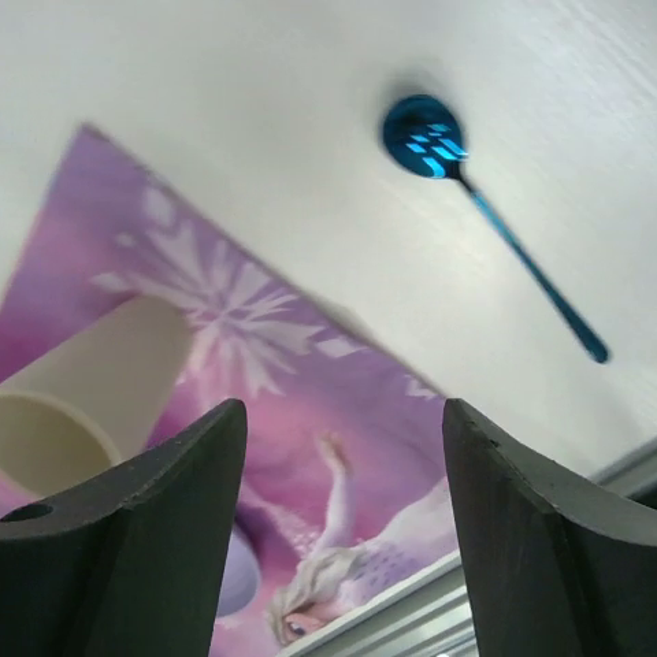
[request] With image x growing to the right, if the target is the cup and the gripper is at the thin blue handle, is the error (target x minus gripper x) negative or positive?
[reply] Negative.
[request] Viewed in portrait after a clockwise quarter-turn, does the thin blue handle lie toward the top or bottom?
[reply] Bottom.
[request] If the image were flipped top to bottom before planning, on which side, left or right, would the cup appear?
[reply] Left.
